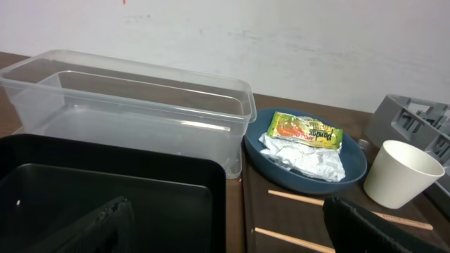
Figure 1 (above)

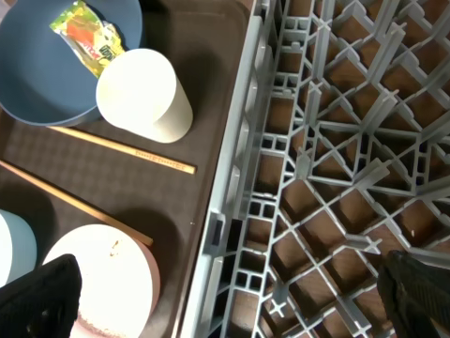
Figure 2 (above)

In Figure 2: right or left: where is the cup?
left

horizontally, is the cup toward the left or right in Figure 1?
right

